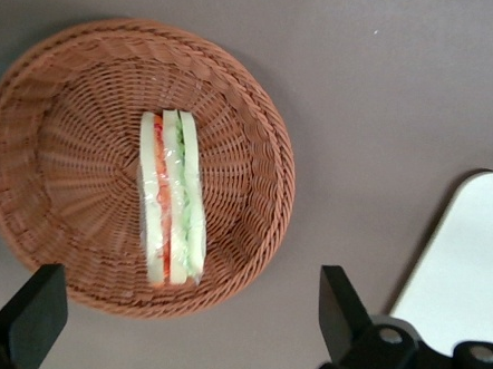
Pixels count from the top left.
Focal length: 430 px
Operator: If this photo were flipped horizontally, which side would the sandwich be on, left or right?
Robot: right
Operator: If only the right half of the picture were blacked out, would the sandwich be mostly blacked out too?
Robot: no
